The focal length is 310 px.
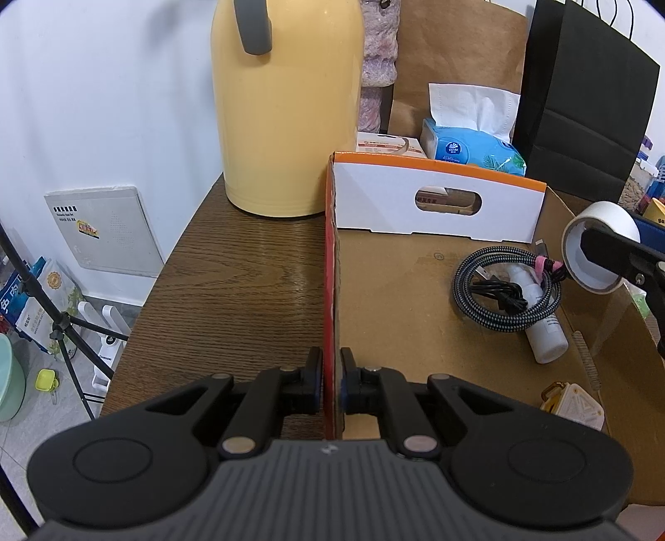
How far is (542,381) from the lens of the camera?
183 millimetres

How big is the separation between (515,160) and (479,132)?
5.9 centimetres

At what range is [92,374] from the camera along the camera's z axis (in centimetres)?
86.5

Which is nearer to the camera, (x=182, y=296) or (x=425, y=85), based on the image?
(x=182, y=296)

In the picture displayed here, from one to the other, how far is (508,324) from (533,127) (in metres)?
0.36

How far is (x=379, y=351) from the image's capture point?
0.657ft

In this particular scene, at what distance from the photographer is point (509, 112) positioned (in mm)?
329

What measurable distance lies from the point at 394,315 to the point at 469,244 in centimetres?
12.1

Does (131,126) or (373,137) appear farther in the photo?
(131,126)

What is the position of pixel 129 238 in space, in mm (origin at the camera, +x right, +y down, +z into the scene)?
(-564, -112, 730)

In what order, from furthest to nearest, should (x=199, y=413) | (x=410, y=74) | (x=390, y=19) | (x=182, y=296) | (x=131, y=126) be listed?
(x=131, y=126) > (x=410, y=74) > (x=390, y=19) > (x=182, y=296) > (x=199, y=413)

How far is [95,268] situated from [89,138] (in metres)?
0.50

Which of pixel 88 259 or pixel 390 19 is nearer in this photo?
pixel 390 19

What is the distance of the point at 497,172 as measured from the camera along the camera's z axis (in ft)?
0.80

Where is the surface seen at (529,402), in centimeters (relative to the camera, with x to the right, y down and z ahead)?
(13.7, 8.5, 17.1)

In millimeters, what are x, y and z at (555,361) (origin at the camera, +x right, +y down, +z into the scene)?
(177, 65, 192)

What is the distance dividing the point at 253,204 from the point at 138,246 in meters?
0.66

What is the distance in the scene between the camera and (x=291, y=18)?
16.0 cm

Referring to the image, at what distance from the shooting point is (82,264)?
0.83 meters

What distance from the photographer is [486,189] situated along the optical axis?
0.25 m

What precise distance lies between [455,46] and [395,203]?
0.30 metres

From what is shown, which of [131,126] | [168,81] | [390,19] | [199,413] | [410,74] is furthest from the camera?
[131,126]

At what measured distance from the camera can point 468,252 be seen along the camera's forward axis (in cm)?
27.2
